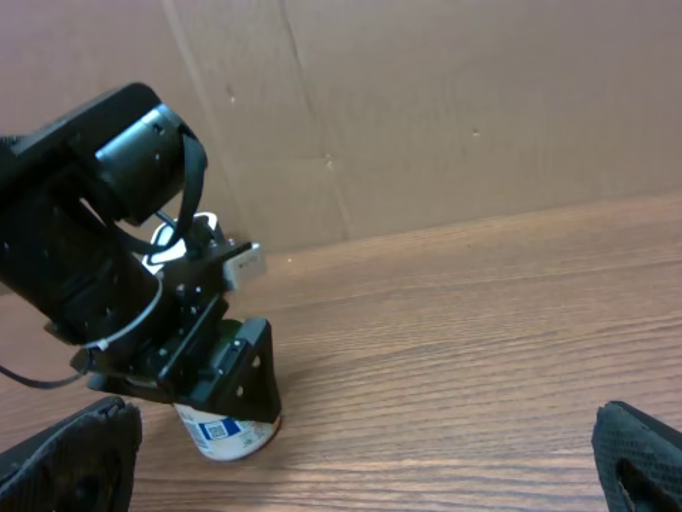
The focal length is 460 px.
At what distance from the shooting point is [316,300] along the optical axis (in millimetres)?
527

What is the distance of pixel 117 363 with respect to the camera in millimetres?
287

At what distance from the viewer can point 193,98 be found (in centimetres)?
61.0

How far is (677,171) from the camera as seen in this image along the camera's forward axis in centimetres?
52.6

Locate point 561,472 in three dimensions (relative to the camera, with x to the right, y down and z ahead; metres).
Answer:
(0.131, 0.128, 0.262)

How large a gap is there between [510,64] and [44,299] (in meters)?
0.499

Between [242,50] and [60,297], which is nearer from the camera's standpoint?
[60,297]

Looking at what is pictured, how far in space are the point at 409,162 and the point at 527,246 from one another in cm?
18.4

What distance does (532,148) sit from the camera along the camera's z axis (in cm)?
55.1

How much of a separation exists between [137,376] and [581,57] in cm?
53.2

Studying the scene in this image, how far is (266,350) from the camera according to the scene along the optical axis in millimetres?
312

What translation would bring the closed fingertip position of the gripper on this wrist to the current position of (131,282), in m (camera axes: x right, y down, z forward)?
(-0.127, -0.019, 0.181)

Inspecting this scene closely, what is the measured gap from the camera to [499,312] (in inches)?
16.33

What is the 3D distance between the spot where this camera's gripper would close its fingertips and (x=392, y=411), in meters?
0.265

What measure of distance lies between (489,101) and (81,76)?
1.737ft

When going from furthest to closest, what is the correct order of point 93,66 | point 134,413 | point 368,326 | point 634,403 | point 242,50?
point 93,66, point 242,50, point 368,326, point 634,403, point 134,413

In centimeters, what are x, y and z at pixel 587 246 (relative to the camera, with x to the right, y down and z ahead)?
(26.4, -1.0, 47.3)

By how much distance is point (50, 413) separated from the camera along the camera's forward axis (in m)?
0.468

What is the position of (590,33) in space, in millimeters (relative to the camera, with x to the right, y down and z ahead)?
(273, -244, 481)

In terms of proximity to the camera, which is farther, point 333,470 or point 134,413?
point 333,470

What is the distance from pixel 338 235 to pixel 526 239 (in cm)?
25.9

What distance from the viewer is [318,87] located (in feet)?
1.871

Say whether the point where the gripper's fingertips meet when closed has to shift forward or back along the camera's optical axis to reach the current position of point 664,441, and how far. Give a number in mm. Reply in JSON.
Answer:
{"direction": "back", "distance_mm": 25}

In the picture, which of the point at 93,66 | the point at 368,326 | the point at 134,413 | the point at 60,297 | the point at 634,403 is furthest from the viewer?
the point at 93,66

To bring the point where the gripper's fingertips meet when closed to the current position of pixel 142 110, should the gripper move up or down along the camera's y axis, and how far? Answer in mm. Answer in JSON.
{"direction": "up", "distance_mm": 117}

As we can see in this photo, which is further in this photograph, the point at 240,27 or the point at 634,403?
the point at 240,27

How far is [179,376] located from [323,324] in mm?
218
